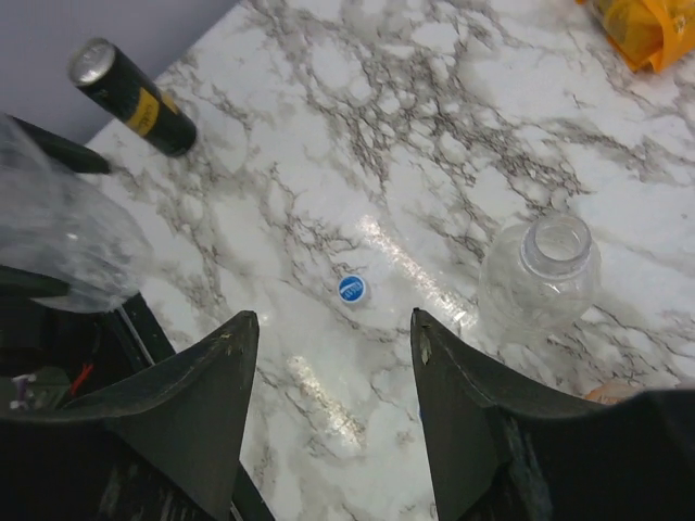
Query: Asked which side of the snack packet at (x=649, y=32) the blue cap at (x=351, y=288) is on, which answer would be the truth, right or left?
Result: left
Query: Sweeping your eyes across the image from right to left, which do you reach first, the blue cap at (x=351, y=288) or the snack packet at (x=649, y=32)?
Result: the snack packet
